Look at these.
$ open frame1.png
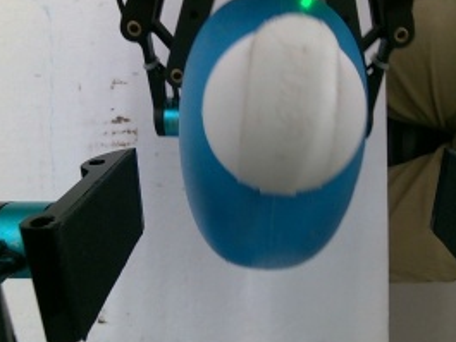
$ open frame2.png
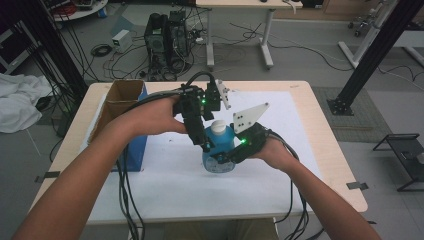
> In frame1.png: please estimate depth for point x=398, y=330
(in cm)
91.1
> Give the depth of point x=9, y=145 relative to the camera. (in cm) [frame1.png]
34.6
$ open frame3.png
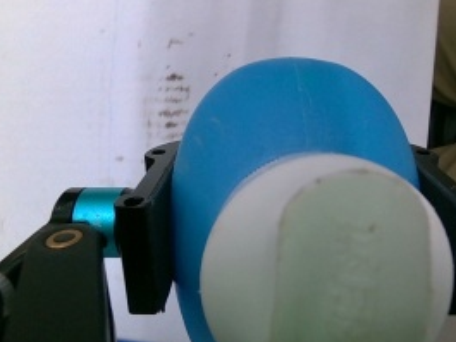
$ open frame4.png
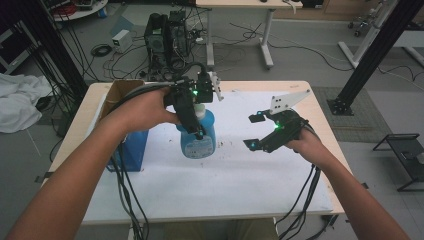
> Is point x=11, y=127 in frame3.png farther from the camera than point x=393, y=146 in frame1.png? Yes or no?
no
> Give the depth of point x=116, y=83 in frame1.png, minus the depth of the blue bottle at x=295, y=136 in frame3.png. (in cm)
25.9
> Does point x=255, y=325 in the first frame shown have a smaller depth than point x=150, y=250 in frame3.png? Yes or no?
no
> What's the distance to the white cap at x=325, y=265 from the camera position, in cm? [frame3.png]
5.8
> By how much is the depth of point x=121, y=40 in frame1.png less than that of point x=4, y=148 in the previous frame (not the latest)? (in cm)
5.1
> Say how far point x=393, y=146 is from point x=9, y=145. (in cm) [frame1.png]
48.8
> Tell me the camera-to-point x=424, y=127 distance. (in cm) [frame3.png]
32.4
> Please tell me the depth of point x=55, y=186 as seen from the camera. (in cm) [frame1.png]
34.4
